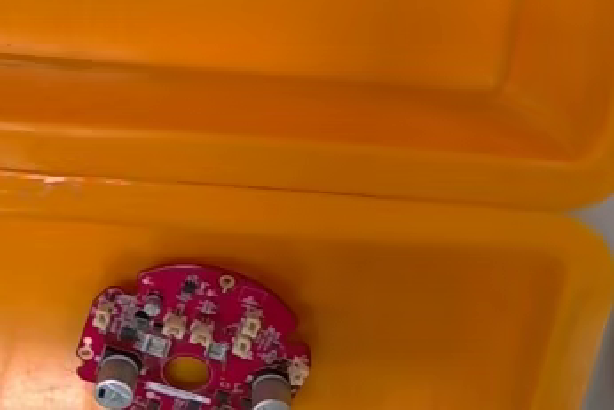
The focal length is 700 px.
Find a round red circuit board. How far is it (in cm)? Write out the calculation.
Pixel: (226, 329)
Edge pixels: (84, 333), (307, 370)
Apparent size = sqrt((307 - 84)^2 + (370 - 333)^2) = 226 px
Physical size: about 9.1 cm
Distance = focal length * physical size / apparent size = 700 * 9.1 / 226 = 28.2 cm
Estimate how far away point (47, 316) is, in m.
0.288
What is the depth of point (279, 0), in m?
0.250
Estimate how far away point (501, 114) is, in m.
0.239
